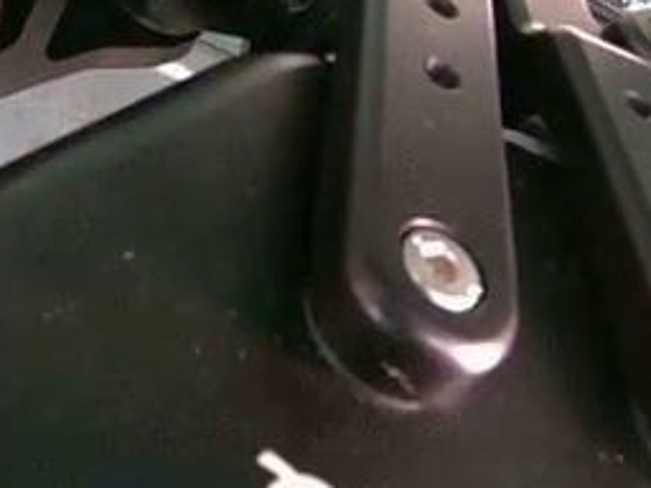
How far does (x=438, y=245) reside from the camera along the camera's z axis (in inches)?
2.66

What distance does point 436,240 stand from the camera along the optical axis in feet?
0.222

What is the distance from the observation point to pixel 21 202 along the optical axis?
6.3 centimetres

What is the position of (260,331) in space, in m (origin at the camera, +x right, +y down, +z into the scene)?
(-0.004, 0.005, 0.063)

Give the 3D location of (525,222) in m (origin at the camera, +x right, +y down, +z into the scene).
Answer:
(0.016, -0.002, 0.082)

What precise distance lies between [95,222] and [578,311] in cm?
3.7

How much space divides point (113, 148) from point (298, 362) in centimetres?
2.0

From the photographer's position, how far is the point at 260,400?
0.196 ft

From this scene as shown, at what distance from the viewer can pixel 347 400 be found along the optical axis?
0.062 meters

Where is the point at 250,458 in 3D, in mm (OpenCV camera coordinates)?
(-4, 12, 57)

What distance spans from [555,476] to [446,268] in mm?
15

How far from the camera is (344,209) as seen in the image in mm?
67

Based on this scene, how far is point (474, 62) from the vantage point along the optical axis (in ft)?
0.280

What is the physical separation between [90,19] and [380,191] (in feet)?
0.162

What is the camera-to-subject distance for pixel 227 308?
0.063m

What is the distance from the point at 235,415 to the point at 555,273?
1.27 inches

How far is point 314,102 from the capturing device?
0.082 meters
